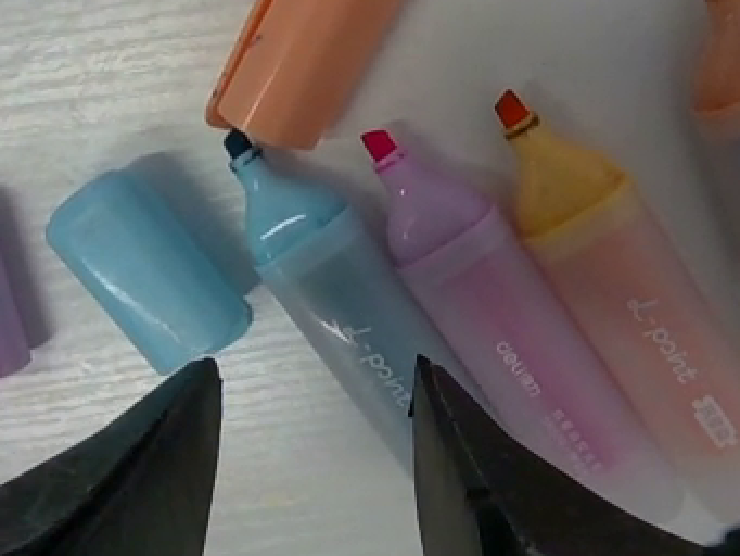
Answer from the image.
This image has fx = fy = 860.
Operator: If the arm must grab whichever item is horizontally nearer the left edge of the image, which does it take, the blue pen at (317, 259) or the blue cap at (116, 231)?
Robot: The blue cap.
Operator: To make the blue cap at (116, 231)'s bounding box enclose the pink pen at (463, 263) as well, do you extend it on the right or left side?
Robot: Right.
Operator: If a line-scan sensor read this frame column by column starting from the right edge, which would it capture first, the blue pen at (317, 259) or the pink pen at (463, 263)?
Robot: The pink pen.
